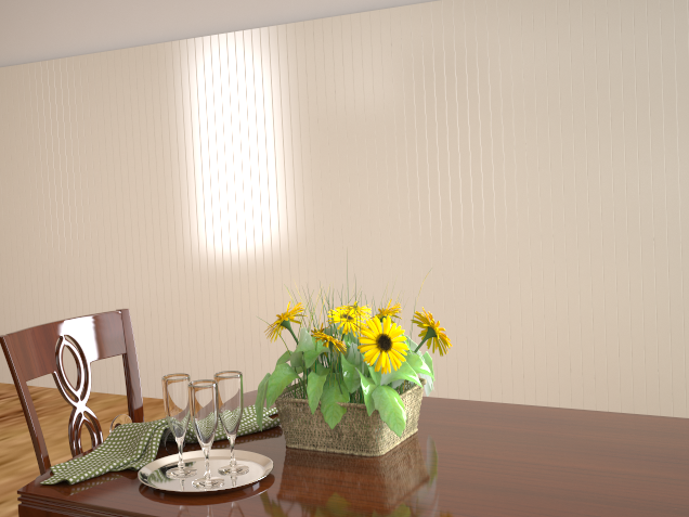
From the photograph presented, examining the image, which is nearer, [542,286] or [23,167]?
[542,286]

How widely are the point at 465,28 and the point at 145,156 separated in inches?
75.3

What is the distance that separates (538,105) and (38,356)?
2931mm

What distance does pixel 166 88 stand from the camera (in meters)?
5.06

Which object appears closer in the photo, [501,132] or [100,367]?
[501,132]

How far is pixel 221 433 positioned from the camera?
63.1 inches

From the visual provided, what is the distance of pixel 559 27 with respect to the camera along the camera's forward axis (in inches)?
161

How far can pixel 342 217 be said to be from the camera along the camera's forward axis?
4.66m

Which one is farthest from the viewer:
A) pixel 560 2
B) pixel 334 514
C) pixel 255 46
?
pixel 255 46

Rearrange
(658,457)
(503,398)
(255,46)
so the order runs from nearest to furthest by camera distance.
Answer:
(658,457)
(503,398)
(255,46)

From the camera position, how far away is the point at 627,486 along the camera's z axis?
1.32 metres

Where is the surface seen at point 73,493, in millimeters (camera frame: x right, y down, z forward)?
(-388, 336, 1353)

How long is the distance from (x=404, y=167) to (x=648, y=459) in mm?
3128

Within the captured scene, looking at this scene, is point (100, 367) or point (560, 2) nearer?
point (560, 2)

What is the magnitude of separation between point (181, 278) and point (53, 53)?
5.25 feet

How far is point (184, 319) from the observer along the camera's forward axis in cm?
516

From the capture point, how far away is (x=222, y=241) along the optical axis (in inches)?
197

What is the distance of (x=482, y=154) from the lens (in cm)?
430

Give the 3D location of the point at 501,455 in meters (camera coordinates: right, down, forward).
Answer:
(0.23, 0.30, 1.47)

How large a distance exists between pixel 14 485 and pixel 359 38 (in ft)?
8.25

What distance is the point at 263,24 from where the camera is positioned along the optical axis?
4830 mm

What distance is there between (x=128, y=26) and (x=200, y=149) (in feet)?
2.87

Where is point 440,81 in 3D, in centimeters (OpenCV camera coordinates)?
(43, -80, 436)
